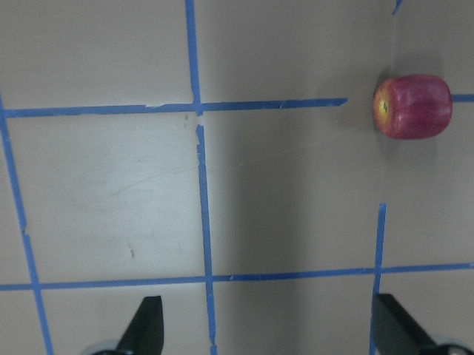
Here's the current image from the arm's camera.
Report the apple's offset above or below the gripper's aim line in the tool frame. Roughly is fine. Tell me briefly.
Moving 4 inches up aligns it.
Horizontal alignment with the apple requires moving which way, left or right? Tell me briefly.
Right for the apple.
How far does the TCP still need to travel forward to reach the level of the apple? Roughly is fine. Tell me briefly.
Something like 9 inches.
